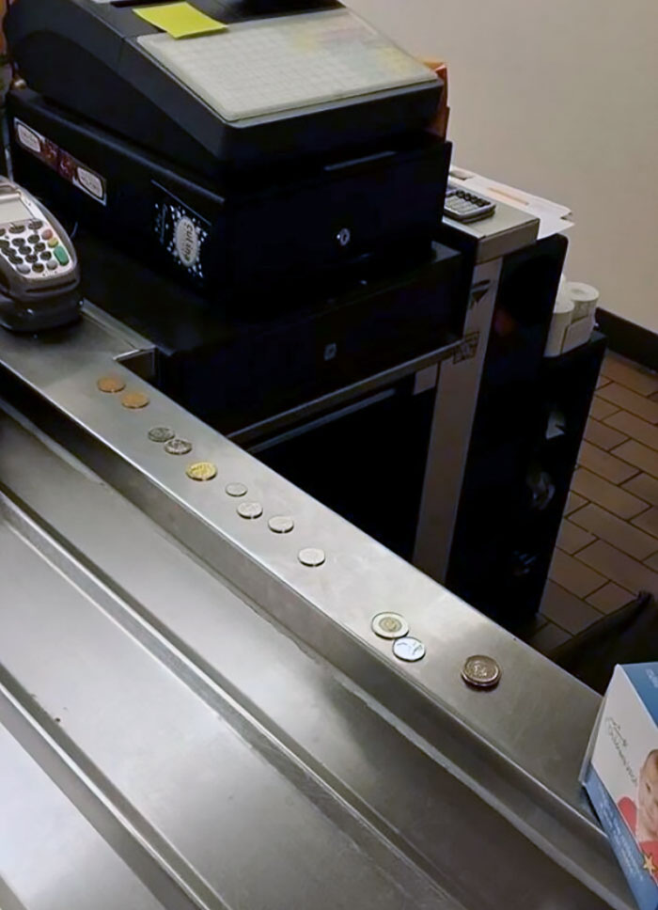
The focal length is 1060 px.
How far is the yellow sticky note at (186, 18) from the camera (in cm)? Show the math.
Edge pixels: (134, 10), (226, 27)
Actual size: about 10.8 cm
Apparent size = sqrt((226 - 134)^2 + (27 - 10)^2) = 94 px
Depth = focal length * actual size / apparent size = 1060 * 10.8 / 94 = 121.8 cm
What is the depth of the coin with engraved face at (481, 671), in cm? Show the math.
Edge pixels: (460, 673), (501, 673)
Actual size: about 2.9 cm
Apparent size = 501 - 460 = 41 px
Depth = focal length * actual size / apparent size = 1060 * 2.9 / 41 = 75.0 cm
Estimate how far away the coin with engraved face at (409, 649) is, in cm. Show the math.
Edge pixels: (392, 650), (426, 650)
Actual size: about 2.5 cm
Apparent size = 426 - 392 = 34 px
Depth = focal length * actual size / apparent size = 1060 * 2.5 / 34 = 77.9 cm
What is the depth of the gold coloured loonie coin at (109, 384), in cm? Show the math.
Edge pixels: (97, 385), (125, 385)
Actual size: about 2.9 cm
Apparent size = 125 - 97 = 28 px
Depth = focal length * actual size / apparent size = 1060 * 2.9 / 28 = 109.8 cm
